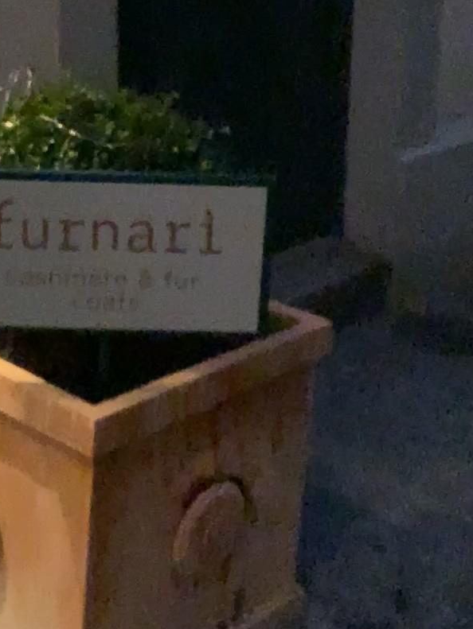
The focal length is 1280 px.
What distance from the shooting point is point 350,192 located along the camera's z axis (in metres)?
3.75

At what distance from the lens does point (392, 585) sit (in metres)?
2.40

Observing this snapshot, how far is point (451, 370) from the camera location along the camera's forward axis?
135 inches

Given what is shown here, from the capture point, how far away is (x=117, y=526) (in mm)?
1869

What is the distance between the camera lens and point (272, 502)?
2.10 m

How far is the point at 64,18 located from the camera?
258cm

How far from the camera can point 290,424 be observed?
2.06 metres
